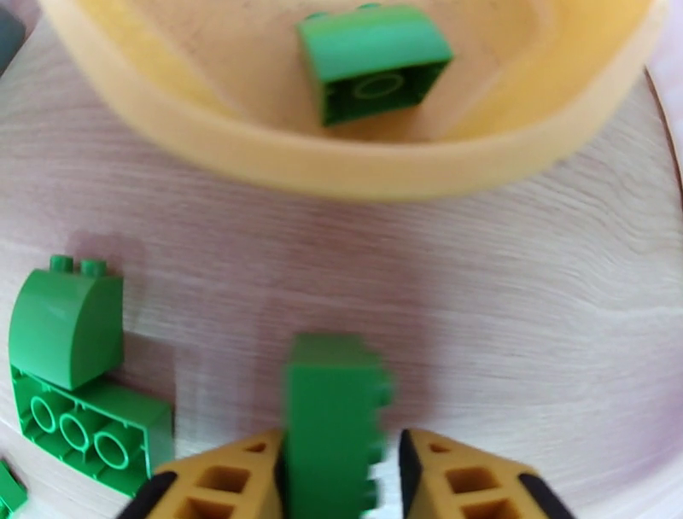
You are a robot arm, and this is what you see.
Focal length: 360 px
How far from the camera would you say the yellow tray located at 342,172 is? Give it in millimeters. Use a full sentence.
The distance from the camera to the yellow tray located at 342,172 is 35 mm.
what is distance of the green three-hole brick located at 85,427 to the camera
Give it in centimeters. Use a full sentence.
The green three-hole brick located at 85,427 appears at a camera distance of 7.8 cm.
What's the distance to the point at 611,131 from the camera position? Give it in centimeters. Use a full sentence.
From where the picture was taken, the point at 611,131 is about 10.6 cm away.
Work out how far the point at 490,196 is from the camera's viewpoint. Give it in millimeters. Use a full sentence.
Along the camera's viewing axis, the point at 490,196 is 104 mm out.
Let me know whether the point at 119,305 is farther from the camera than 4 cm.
Yes.
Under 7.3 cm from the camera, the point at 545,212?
No.
